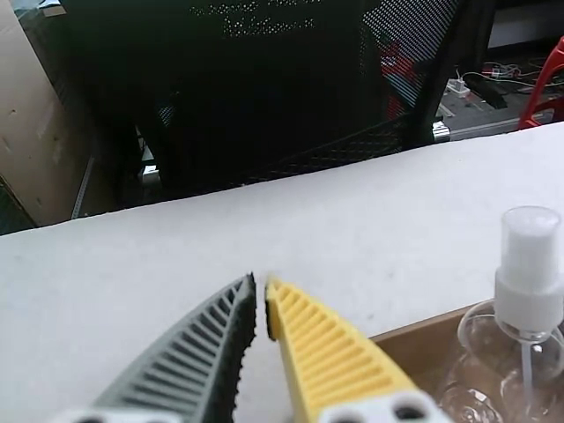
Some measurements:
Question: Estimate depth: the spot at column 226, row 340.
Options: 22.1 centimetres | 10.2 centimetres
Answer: 10.2 centimetres

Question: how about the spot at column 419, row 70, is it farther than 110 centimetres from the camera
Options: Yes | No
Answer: No

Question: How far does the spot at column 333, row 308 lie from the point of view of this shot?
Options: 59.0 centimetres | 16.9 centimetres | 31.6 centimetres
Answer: 31.6 centimetres

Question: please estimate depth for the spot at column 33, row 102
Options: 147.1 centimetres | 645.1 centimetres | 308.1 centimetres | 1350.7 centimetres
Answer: 147.1 centimetres

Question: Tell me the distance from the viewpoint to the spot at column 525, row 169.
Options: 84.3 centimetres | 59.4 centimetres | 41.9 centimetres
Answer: 41.9 centimetres

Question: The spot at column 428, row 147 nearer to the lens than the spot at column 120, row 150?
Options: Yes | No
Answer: Yes

